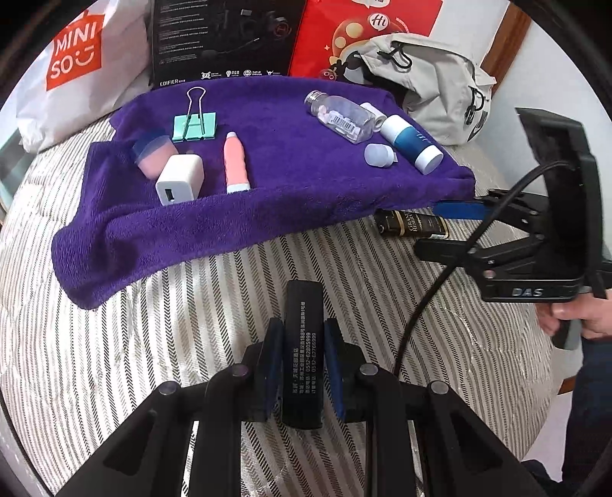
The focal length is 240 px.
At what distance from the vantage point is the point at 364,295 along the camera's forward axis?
147 millimetres

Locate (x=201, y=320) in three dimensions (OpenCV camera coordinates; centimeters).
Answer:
(-5.6, 3.1, 12.0)

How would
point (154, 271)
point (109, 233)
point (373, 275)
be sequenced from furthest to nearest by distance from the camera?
point (373, 275) → point (154, 271) → point (109, 233)

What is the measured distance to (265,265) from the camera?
0.144m

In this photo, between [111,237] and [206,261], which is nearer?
[111,237]

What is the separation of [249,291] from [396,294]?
9.8 cm

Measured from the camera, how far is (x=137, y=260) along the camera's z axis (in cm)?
11.4

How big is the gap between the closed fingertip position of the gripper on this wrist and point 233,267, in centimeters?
5.4

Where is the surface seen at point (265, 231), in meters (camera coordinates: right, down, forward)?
(-0.023, -0.021, 0.142)

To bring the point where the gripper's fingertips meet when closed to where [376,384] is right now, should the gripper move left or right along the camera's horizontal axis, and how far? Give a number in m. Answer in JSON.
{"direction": "right", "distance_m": 0.025}

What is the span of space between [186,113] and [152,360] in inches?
9.61

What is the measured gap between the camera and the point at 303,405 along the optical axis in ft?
0.326

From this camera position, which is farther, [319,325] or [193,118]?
[193,118]

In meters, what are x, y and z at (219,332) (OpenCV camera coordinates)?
(-0.045, 0.037, 0.119)

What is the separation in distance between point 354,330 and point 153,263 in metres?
0.128

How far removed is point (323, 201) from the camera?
5.50 inches

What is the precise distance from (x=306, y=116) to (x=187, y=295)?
9.21 inches

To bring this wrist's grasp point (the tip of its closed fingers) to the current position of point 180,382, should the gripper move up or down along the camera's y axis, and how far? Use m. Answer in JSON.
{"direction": "down", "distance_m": 0.028}

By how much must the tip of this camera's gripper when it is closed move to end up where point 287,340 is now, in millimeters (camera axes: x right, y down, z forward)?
(-7, 3, -18)

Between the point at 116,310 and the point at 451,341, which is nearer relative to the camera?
the point at 116,310

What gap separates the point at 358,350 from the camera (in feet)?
0.298

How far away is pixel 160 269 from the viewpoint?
0.126m

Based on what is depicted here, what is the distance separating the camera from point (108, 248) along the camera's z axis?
0.094 metres

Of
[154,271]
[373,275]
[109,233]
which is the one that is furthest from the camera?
[373,275]

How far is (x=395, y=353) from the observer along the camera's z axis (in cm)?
13.2

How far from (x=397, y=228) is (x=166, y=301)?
16.9cm

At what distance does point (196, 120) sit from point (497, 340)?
34.5cm
